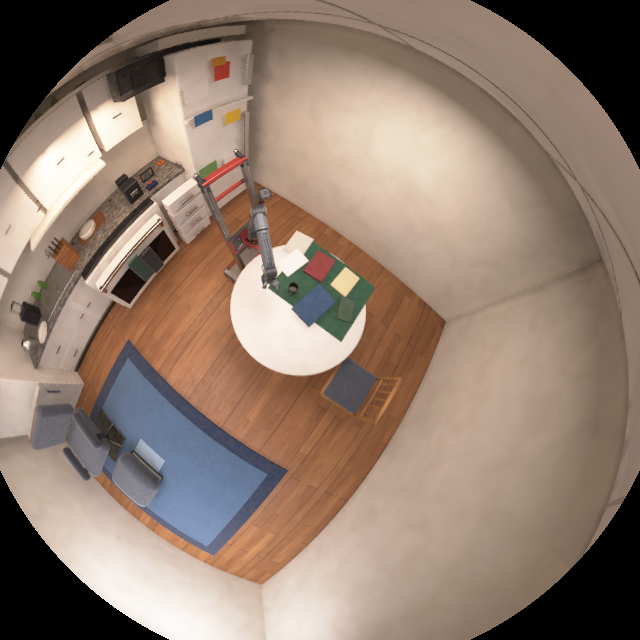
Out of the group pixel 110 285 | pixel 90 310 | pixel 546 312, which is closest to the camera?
pixel 546 312

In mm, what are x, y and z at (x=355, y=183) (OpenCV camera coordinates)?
(420, -1615, 2142)

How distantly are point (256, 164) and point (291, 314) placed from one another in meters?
2.622

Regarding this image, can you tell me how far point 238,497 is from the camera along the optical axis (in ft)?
6.092

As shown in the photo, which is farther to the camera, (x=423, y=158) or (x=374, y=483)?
(x=374, y=483)

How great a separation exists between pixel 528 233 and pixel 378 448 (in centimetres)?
309.3

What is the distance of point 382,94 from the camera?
1.049 m

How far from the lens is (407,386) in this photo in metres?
2.729

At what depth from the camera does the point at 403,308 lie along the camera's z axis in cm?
300.3

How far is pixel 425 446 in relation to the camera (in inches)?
74.16

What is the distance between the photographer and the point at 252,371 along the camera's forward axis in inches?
91.89

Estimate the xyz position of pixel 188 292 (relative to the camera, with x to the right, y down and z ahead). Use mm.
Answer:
(-1680, -351, 2353)

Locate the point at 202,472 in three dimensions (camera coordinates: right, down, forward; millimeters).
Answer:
(-1427, 1852, 1843)

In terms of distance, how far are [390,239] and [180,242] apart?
2.937m

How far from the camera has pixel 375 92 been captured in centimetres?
105.8

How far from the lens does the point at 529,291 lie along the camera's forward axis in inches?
64.34

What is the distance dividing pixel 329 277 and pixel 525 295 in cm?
237.2

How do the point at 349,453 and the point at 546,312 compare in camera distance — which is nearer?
the point at 546,312

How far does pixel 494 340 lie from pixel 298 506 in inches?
125.22

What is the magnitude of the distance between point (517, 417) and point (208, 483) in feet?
10.926

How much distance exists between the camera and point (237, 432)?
2.116m

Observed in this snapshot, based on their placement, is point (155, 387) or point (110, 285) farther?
point (155, 387)

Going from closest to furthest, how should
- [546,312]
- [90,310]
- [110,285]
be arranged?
[546,312] < [110,285] < [90,310]
